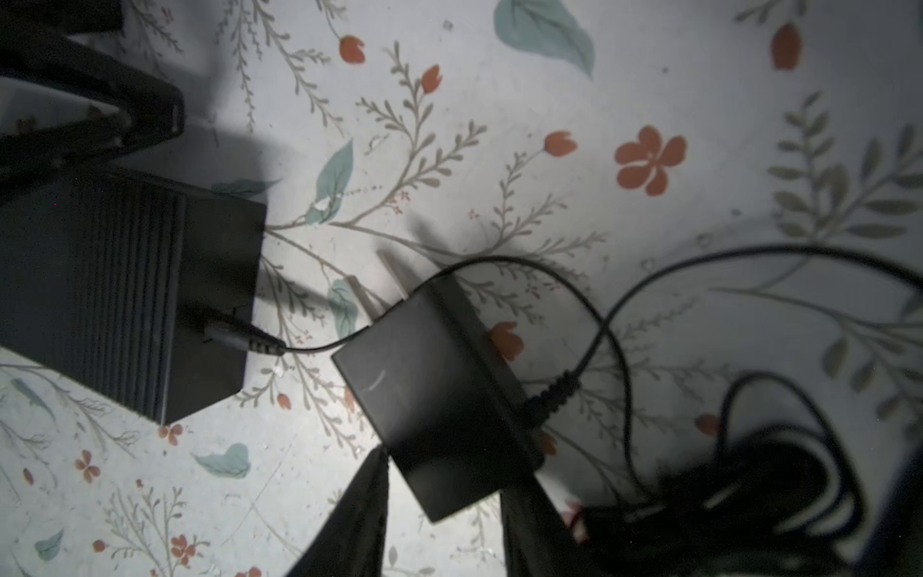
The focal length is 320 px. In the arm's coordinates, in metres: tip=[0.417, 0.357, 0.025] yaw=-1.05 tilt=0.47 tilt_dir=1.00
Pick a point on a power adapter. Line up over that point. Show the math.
Power adapter: pixel (439, 395)
Spot straight below the gripper: (441, 465)
Offset right in the picture ~ 0.004 m
Offset up in the picture ~ 0.027 m
Picture right, in the arm's axes = (cos(yaw), sin(yaw)) = (cos(-1.05), sin(-1.05)) = (0.498, -0.867)
Picture up, in the arm's axes = (-sin(yaw), cos(yaw)) = (0.867, 0.498)
Move = offset right * picture right + offset up * picture up = 0.004 * (0.498, -0.867) + 0.027 * (0.867, 0.498) = (0.025, 0.010) m
New position = tip + move = (0.417, 0.357) + (0.025, 0.010) = (0.442, 0.367) m
Length of the move = sqrt(0.025**2 + 0.010**2) = 0.027 m
Lined up before moving (within 0.02 m)? 0.027 >= 0.02, so no
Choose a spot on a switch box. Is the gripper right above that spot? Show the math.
Switch box: pixel (100, 279)
Spot straight below the gripper: (441, 465)
Offset right in the picture ~ -0.102 m
Offset up in the picture ~ 0.050 m
Picture right, in the arm's axes = (cos(yaw), sin(yaw)) = (cos(-1.05), sin(-1.05)) = (0.498, -0.867)
Picture up, in the arm's axes = (-sin(yaw), cos(yaw)) = (0.867, 0.498)
Move = offset right * picture right + offset up * picture up = -0.102 * (0.498, -0.867) + 0.050 * (0.867, 0.498) = (-0.007, 0.113) m
New position = tip + move = (0.417, 0.357) + (-0.007, 0.113) = (0.410, 0.470) m
Length of the move = sqrt((-0.007)**2 + 0.113**2) = 0.113 m
Lined up (within 0.02 m)? 0.113 >= 0.02, so no
